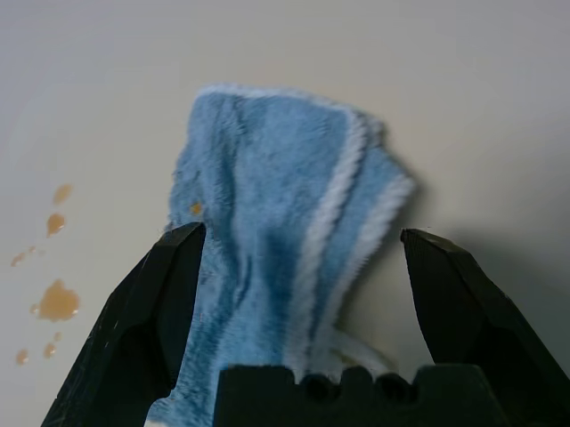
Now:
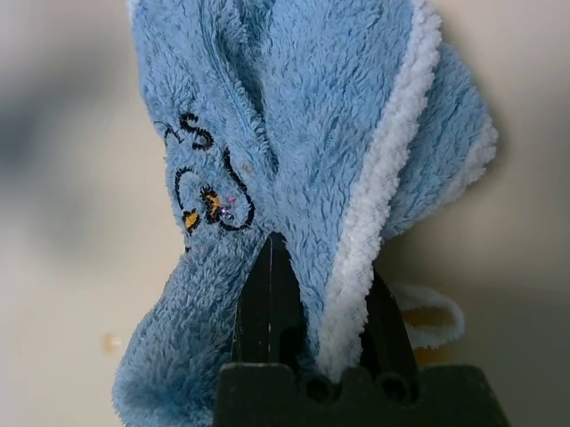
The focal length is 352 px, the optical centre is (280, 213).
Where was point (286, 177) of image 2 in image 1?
moved
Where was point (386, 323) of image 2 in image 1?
on the gripper
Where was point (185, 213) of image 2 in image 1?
out of view
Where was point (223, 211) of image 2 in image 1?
out of view
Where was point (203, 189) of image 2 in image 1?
out of view
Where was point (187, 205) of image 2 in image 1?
out of view
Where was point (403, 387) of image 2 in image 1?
on the gripper
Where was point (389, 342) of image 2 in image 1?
on the gripper
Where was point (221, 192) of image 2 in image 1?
out of view
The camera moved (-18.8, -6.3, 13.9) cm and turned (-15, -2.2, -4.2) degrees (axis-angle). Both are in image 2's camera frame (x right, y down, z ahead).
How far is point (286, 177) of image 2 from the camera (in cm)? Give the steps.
Same point in image 1: it moved, so can't triangulate
Estimated depth ≈ 10.1 cm
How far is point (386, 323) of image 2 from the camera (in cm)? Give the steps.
Same point in image 1: it moves with the camera, so can't triangulate
Estimated depth ≈ 8.0 cm
